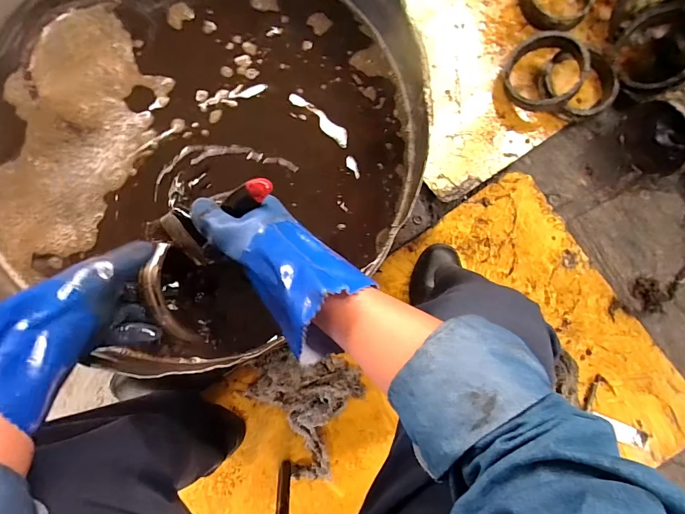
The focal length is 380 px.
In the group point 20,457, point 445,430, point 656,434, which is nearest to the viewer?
point 445,430

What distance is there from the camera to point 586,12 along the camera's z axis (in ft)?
2.576

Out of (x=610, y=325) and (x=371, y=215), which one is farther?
(x=610, y=325)

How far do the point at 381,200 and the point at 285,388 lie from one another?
0.397 meters

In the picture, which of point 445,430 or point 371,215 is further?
point 371,215

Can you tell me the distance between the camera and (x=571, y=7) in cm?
80.2

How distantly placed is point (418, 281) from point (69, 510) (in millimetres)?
587

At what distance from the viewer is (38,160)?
1.591 feet

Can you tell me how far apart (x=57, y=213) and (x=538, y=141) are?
81.2cm

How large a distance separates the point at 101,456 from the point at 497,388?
0.373 metres

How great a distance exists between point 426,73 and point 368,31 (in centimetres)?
13.7

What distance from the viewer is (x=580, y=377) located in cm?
68.5

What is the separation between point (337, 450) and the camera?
73.2cm

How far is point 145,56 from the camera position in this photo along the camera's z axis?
50.0 centimetres

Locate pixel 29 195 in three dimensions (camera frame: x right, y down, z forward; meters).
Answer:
(-0.379, -0.073, 0.479)

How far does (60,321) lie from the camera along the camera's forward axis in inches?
13.14

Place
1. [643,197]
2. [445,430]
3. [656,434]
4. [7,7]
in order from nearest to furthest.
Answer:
1. [445,430]
2. [7,7]
3. [656,434]
4. [643,197]

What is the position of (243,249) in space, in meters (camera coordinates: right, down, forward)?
(-0.089, -0.006, 0.352)

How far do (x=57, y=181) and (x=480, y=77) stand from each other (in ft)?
2.491

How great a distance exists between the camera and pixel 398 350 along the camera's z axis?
0.905ft

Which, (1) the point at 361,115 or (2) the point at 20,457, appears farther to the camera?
(1) the point at 361,115

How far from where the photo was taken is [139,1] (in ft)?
1.662

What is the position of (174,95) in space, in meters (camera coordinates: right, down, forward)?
(-0.210, -0.201, 0.497)
